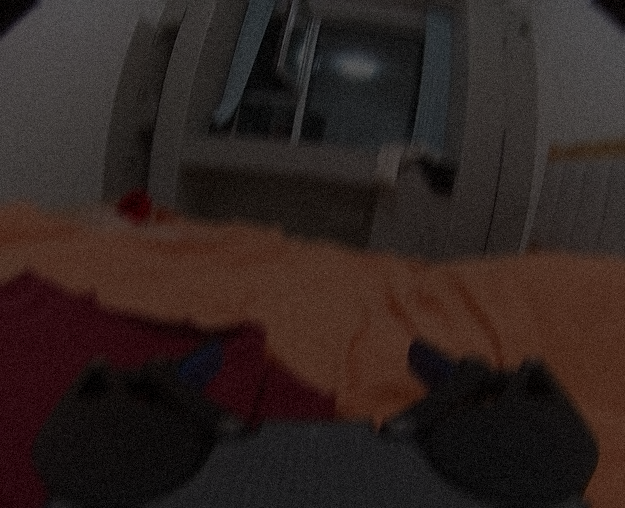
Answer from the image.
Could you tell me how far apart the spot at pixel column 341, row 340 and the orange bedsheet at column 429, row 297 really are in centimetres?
18.7
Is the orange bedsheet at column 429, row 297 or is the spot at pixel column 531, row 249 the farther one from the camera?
spot at pixel column 531, row 249
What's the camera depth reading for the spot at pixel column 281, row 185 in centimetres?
219.6
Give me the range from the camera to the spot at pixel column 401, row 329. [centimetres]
31.2
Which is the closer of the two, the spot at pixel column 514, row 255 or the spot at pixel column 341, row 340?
spot at pixel column 341, row 340
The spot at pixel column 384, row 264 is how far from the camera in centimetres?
51.3
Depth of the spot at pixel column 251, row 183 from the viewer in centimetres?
221.7
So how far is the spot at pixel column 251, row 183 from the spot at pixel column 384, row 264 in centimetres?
194.8
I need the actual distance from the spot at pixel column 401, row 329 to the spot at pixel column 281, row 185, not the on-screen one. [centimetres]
205.6
